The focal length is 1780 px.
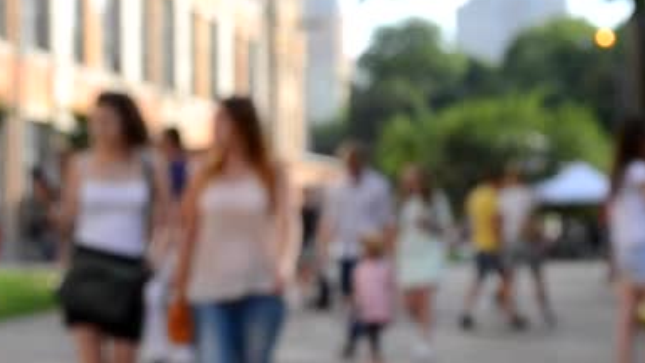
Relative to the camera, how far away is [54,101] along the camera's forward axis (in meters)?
38.7

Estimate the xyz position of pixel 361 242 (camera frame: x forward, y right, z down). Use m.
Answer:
(12.95, 0.29, 0.45)

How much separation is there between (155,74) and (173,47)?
2533 mm

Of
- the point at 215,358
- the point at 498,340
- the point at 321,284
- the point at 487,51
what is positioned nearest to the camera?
the point at 487,51

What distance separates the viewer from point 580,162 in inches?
2678

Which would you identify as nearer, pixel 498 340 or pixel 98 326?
pixel 98 326

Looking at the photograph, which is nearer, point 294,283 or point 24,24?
point 294,283

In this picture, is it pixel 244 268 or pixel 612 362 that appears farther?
pixel 612 362

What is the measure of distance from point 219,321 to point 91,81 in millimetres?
34947

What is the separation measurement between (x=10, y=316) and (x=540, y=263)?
6.04m

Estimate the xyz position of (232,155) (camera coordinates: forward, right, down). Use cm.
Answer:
(699, -35, -10)

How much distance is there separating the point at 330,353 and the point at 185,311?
747cm

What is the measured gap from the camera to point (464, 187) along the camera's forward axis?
69037mm

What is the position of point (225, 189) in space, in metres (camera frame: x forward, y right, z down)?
(6.97, -0.38, 0.03)

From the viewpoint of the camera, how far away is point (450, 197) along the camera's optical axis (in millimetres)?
69665

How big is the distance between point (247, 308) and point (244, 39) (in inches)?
2080

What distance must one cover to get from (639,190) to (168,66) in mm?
40307

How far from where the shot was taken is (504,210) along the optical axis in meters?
17.8

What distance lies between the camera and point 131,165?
24.2 feet

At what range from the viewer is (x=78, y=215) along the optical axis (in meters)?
7.39

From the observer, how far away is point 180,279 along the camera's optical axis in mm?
7011

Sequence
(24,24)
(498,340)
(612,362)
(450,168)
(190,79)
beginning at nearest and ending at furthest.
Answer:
1. (612,362)
2. (498,340)
3. (24,24)
4. (190,79)
5. (450,168)

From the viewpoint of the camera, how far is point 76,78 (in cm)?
4037
